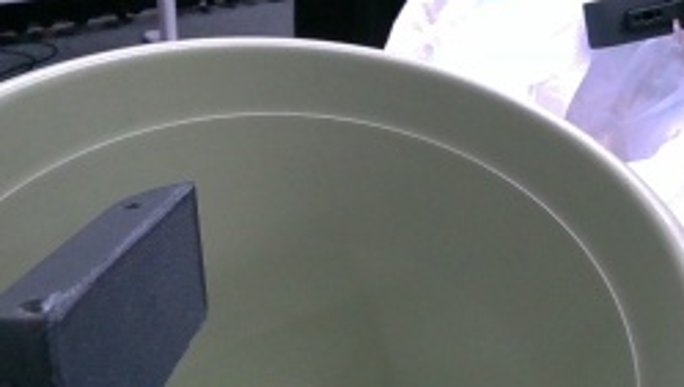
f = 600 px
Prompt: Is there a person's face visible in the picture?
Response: No, no face is visible.

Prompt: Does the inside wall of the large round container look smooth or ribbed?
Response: Smooth

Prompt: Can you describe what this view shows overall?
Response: The view looks down into a large, round, greenish-grey container that fills most of the frame. A dark, blocky gripper part reaches in from the lower left. Beyond the rim are crumpled white material at the upper right and dark clutter with cables at the upper left.

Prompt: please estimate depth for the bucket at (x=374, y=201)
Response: About 251 mm.

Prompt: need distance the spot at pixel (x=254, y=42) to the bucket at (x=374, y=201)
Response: approx 81 mm

